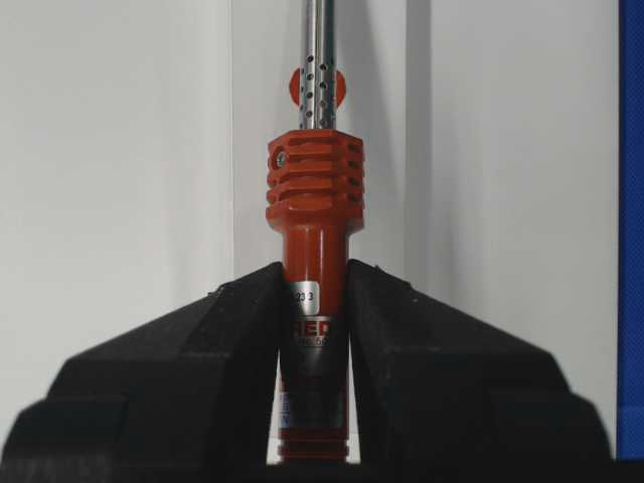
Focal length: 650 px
Query: I want the one farther from the camera, the spot at (x=613, y=204) or the spot at (x=101, y=457).
Result: The spot at (x=613, y=204).
